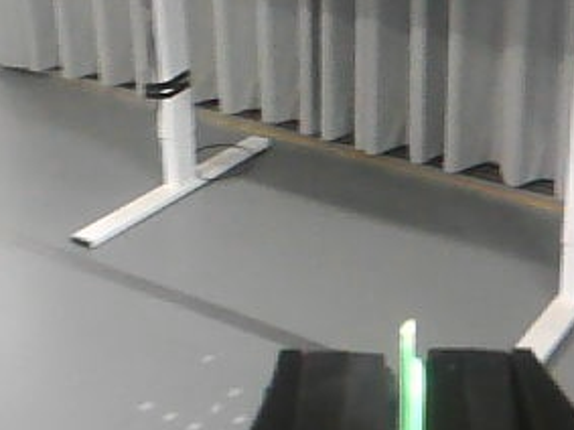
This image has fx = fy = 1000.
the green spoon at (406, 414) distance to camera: 0.1 m
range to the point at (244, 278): 2.1 m
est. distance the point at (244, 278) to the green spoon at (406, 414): 2.0 m
